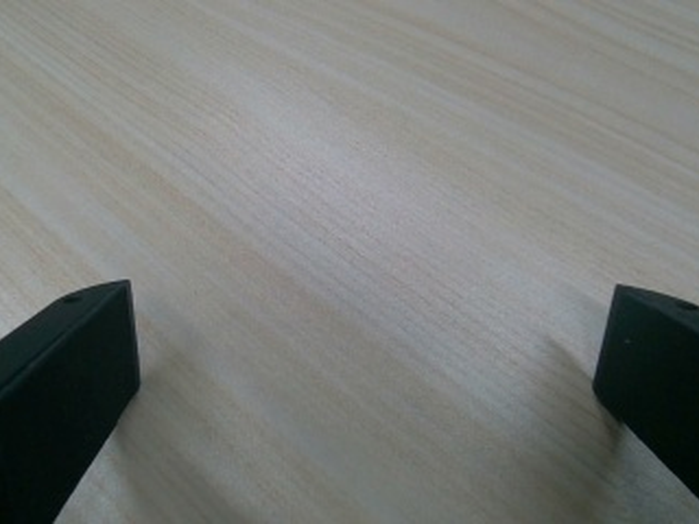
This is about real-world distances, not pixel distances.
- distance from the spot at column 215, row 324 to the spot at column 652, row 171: 11.5 centimetres
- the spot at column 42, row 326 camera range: 6.1 centimetres
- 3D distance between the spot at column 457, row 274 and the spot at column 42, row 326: 8.2 centimetres
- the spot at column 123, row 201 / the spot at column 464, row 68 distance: 10.2 centimetres
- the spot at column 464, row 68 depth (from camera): 14.0 centimetres
